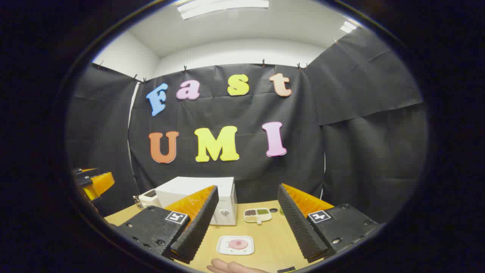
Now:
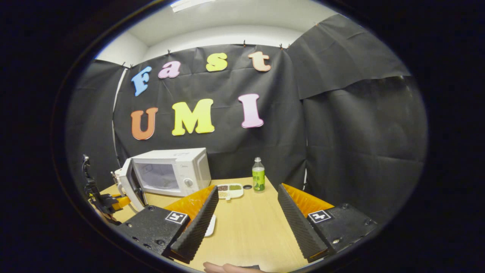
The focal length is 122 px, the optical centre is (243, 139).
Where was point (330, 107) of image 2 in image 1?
[348, 135]
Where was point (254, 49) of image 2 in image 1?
[273, 70]
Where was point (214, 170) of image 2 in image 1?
[239, 194]
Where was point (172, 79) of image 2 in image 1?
[192, 102]
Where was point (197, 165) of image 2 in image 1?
[232, 198]
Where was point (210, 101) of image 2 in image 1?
[234, 128]
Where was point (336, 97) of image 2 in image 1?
[355, 125]
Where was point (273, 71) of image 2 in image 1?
[293, 96]
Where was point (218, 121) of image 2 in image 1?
[243, 149]
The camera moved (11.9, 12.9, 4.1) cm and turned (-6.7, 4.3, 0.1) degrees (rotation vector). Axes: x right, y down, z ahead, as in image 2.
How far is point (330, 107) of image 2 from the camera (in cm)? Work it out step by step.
In image 1: (348, 135)
Lens distortion: too large to triangulate
Estimated depth ≈ 62.5 cm
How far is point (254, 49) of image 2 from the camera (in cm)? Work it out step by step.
In image 1: (273, 70)
Lens distortion: too large to triangulate
Estimated depth ≈ 91.9 cm
